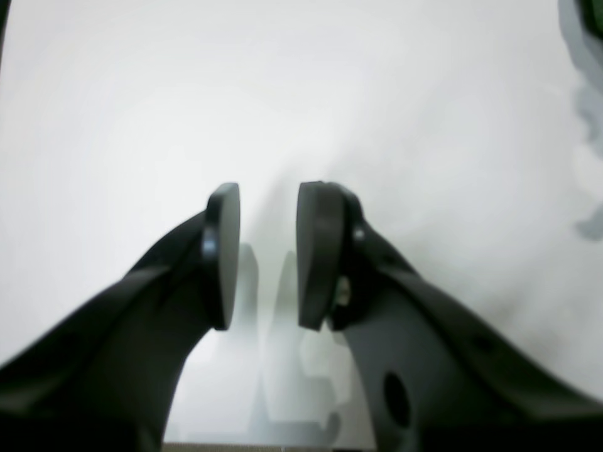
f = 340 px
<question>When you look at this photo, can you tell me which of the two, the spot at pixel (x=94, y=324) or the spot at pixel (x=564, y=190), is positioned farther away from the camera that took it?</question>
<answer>spot at pixel (x=564, y=190)</answer>
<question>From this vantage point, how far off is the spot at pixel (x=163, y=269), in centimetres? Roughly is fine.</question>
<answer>8</answer>
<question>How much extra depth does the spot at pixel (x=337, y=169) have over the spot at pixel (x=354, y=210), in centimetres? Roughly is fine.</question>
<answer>8</answer>
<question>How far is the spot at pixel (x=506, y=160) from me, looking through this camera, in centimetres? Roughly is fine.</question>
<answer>18</answer>
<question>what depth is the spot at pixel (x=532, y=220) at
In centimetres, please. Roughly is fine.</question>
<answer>18</answer>
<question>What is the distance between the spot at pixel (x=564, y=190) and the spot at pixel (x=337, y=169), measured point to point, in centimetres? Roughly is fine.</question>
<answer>12</answer>
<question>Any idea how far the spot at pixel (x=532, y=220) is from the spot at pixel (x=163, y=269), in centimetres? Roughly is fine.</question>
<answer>18</answer>
